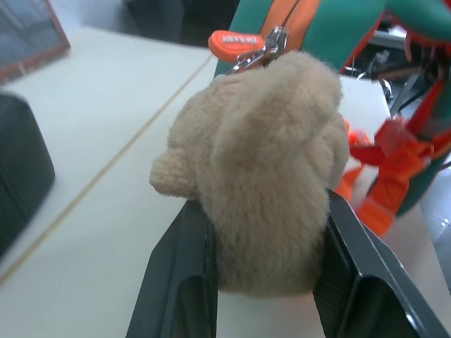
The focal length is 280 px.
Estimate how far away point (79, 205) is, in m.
0.32
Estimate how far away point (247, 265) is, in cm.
6.9
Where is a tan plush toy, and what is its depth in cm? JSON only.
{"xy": [265, 170], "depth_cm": 6.2}
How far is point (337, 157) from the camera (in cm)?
8.0
